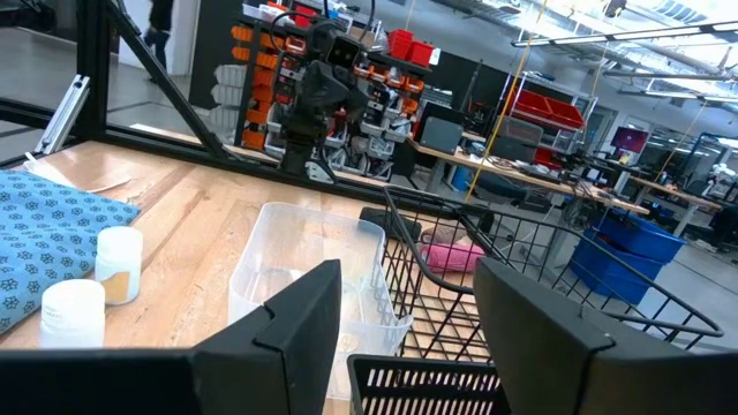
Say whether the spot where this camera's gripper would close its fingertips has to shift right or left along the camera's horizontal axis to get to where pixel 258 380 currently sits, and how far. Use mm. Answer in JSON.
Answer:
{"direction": "left", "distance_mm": 25}

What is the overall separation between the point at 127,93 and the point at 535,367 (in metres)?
4.349

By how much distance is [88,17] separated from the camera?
2.013 ft

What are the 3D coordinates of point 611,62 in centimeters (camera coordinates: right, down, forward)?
(300.7, -182.9, 459.0)

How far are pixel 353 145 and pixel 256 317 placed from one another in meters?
2.429

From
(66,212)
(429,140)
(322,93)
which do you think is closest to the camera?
(66,212)

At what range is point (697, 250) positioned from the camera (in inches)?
181.61

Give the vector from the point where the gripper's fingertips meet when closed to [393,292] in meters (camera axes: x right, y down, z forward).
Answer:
(0.020, 0.088, 0.371)

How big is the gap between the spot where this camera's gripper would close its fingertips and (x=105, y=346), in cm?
29.0

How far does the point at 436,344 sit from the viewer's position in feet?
1.324

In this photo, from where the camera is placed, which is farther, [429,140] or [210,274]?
[429,140]

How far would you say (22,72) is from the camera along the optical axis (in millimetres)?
3093

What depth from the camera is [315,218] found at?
44.4 cm

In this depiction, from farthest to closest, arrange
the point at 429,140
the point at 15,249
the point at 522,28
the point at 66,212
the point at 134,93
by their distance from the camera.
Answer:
1. the point at 522,28
2. the point at 134,93
3. the point at 429,140
4. the point at 66,212
5. the point at 15,249

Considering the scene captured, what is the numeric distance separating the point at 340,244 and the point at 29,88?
139.54 inches

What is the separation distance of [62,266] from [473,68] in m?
4.505

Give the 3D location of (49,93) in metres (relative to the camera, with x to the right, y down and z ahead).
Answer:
(-2.423, -0.874, 2.780)

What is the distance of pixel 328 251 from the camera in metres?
0.455

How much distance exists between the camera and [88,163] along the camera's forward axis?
1.926ft

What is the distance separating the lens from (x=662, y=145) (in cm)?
447.0

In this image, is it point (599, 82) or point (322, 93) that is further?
point (599, 82)

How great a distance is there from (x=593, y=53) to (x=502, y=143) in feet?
9.230

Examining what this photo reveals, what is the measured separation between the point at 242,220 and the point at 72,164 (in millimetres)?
282

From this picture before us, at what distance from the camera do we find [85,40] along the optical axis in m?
0.626

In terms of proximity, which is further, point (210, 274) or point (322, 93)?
point (322, 93)

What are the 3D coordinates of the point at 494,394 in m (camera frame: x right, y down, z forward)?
(0.099, 0.148, 0.297)

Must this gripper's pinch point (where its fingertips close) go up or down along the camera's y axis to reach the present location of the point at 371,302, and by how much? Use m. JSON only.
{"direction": "down", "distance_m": 0.087}
